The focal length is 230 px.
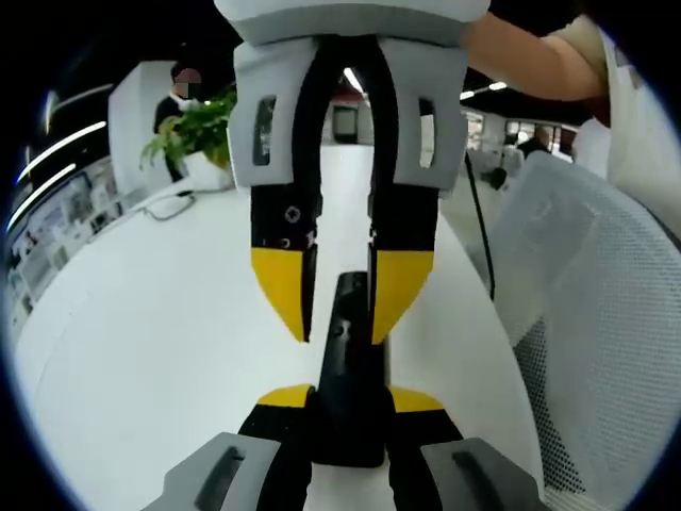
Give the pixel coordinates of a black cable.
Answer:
[484, 235]

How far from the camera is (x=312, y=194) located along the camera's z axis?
0.070 m

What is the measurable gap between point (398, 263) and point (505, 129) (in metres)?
4.384

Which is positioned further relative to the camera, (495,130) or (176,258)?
(495,130)

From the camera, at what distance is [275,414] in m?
0.073

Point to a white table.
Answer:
[160, 319]

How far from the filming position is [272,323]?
0.168 meters

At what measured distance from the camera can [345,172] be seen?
590 mm

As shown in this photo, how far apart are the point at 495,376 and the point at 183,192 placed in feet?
2.733

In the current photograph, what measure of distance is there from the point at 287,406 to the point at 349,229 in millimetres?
244

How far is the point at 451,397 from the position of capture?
116mm

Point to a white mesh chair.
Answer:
(596,319)

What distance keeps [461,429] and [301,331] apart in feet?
0.355

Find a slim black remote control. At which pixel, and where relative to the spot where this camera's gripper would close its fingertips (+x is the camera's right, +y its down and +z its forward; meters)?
[348, 373], offset (0.000, 0.005, -0.004)

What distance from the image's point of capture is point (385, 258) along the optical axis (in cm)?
7.6

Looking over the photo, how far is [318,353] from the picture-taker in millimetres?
147

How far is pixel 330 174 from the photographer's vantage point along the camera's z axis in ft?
1.910

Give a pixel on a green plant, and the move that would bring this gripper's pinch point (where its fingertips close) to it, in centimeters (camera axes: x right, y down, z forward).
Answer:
(197, 128), offset (-38.6, -42.0, 24.8)

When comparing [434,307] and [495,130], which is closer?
[434,307]

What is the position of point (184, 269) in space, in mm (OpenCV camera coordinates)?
(-210, -7, 226)

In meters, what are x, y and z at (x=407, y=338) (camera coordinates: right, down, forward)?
(0.040, 0.045, 0.155)

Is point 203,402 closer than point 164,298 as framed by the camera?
Yes
